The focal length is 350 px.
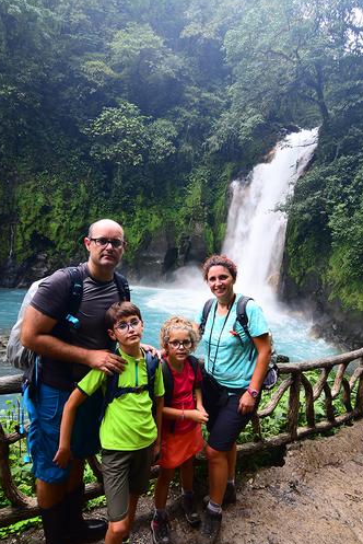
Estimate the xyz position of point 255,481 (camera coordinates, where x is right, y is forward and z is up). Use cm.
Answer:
(64, 285, -181)

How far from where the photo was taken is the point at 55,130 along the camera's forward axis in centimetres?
1885

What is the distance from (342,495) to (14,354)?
282cm

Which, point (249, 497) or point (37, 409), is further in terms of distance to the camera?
point (249, 497)

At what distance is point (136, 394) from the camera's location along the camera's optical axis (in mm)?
1920

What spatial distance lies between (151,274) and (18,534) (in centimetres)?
1584

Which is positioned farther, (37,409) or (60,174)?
(60,174)

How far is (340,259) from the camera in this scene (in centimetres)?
1029

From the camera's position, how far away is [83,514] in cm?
236

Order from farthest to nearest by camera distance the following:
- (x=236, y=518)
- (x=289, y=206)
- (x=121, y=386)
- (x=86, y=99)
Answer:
(x=86, y=99)
(x=289, y=206)
(x=236, y=518)
(x=121, y=386)

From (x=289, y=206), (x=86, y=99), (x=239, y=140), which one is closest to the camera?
(x=289, y=206)

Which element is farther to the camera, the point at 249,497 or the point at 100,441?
the point at 249,497

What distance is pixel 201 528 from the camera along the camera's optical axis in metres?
2.23

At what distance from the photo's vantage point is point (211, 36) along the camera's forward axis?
2099 centimetres

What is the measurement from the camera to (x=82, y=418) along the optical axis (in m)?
1.98

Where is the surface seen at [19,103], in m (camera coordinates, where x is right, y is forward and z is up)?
(-7.64, 17.28, 7.90)

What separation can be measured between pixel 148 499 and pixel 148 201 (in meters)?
17.3

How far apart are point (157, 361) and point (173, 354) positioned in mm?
154

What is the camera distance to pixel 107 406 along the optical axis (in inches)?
75.7

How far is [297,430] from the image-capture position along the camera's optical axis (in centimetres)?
348

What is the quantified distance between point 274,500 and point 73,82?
21304 mm

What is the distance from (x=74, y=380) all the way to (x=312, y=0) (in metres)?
14.8

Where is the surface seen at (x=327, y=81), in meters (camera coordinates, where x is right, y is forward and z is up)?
(5.63, 13.51, 7.28)
